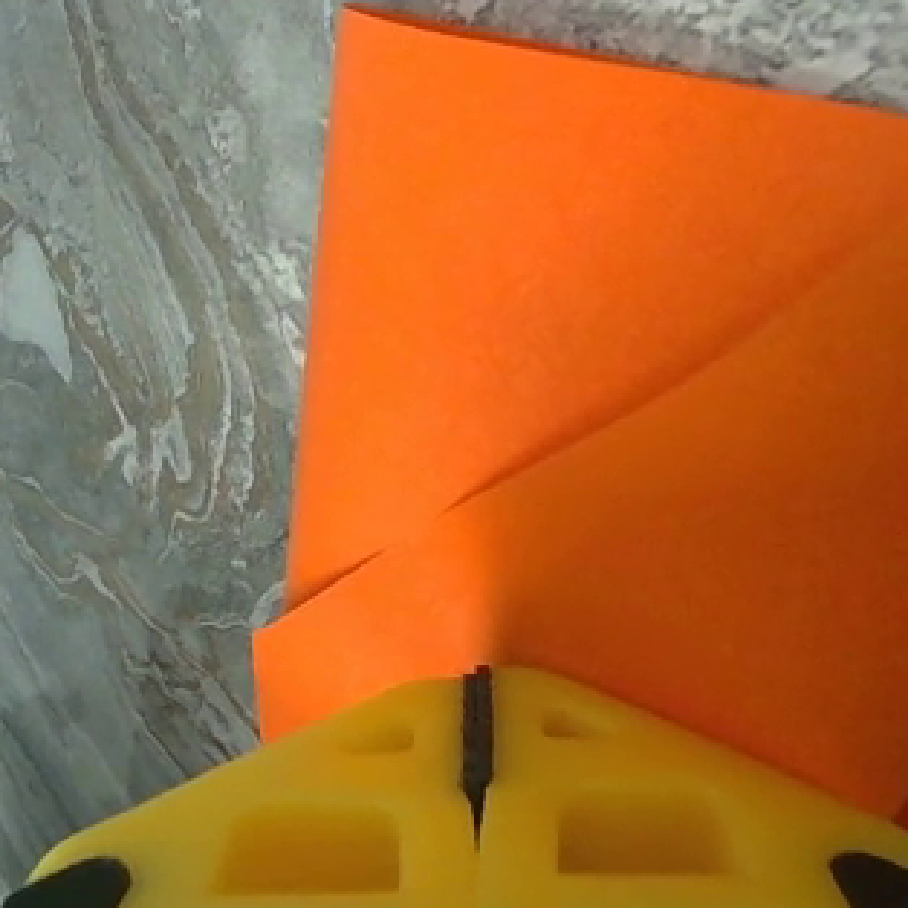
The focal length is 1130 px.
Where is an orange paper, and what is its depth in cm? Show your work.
Location: (799, 420)
Edge pixels: (822, 102), (822, 782)
Size in the image = 782 - 102 = 680 px
Physical size ~ 4.3 cm
Distance = focal length * physical size / size in the image = 1130 * 4.3 / 680 = 7.1 cm
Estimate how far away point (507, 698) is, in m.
0.084
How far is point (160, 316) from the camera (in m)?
0.128
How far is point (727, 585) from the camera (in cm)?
7.4
